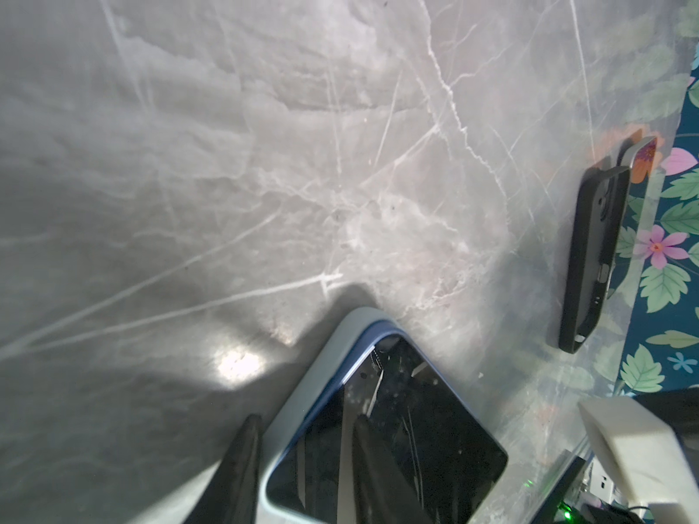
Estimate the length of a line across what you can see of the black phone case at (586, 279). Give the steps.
Actual size ~ 15.5 cm
Endpoints: (572, 353), (607, 170)
Size in pixels = sqrt((607 - 572)**2 + (353 - 170)**2) = 186 px
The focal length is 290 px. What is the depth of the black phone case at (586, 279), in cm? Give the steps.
Distance = focal length * actual size / size in pixels = 290 * 15.5 / 186 = 24.2 cm
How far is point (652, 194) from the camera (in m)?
0.378
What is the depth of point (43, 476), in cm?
6.8
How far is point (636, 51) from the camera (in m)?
0.240
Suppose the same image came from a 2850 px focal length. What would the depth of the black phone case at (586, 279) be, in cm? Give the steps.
Distance = focal length * actual size / size in pixels = 2850 * 15.5 / 186 = 237.5 cm
